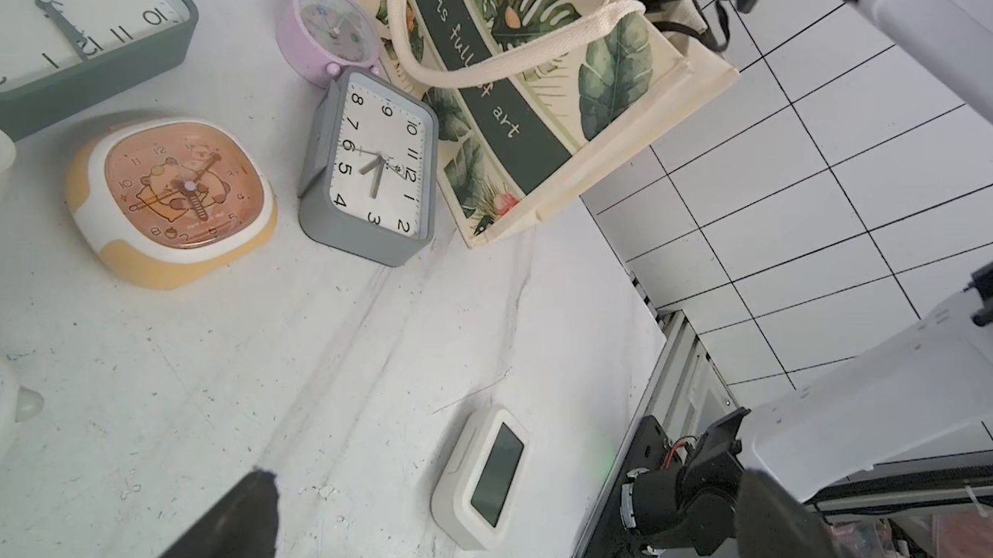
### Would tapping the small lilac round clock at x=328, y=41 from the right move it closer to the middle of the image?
no

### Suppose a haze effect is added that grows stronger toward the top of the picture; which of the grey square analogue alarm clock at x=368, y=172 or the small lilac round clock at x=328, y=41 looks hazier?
the small lilac round clock

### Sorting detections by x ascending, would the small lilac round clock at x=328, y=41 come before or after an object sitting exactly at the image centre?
before

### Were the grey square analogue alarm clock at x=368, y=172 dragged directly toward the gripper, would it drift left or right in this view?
right

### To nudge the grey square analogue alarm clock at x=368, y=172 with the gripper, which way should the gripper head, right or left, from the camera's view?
left

